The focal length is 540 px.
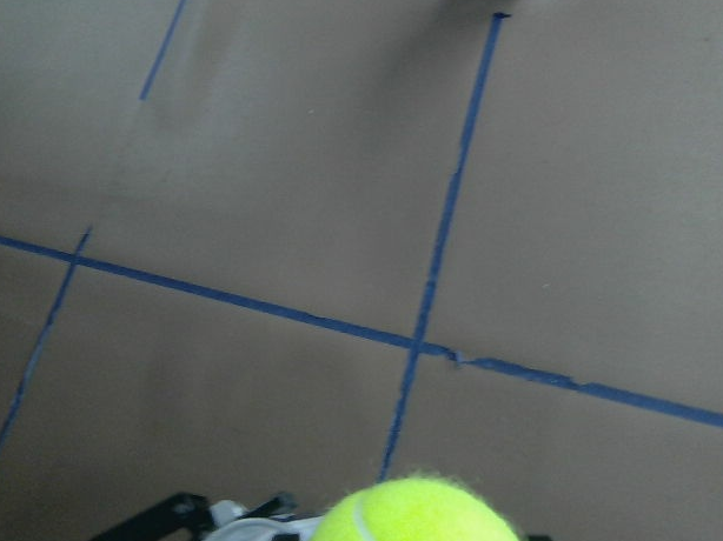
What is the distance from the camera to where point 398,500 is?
0.14 m

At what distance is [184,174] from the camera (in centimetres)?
59.6

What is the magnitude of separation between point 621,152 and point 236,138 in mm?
382

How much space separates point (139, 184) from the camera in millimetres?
612

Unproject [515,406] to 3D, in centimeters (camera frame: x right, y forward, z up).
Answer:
(12.1, 42.8, -10.7)

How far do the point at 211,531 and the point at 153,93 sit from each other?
1.747 feet

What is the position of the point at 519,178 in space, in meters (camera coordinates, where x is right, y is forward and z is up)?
(0.141, 0.483, 0.082)

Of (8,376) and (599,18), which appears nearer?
(599,18)

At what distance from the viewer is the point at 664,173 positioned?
0.45 meters

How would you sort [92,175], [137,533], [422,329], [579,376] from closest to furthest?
[137,533], [579,376], [422,329], [92,175]

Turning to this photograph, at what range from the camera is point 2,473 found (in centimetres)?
55.1

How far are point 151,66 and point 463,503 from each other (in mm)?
670

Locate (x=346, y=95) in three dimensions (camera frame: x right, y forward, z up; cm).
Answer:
(-1.5, 56.4, 18.2)

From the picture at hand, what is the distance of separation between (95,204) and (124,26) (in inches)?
9.93

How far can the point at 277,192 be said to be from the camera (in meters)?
0.55

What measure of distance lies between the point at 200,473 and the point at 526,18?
1.729 ft

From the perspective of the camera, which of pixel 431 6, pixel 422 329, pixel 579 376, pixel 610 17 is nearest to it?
pixel 579 376

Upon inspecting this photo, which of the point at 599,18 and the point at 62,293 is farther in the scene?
the point at 62,293

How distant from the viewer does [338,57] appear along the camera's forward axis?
583 millimetres

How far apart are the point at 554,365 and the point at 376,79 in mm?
331

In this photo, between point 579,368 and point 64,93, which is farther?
point 64,93

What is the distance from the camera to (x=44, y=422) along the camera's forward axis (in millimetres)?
554

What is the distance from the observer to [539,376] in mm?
430
